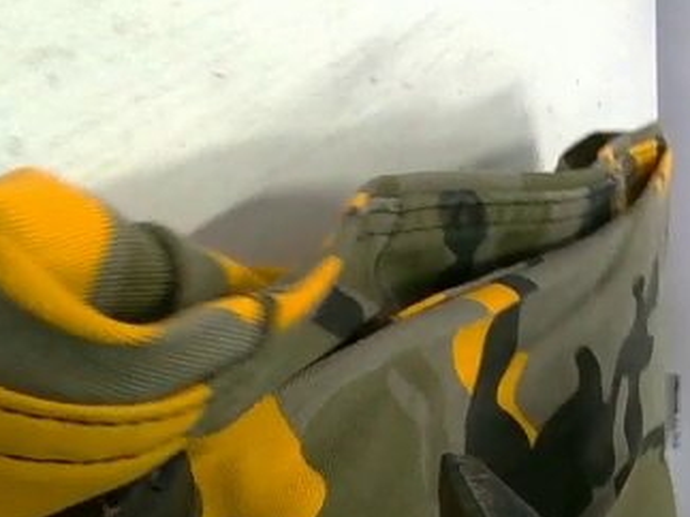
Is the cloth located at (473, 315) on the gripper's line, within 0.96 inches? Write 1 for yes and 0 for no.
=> 0
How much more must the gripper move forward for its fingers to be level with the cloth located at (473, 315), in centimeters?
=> 6.6
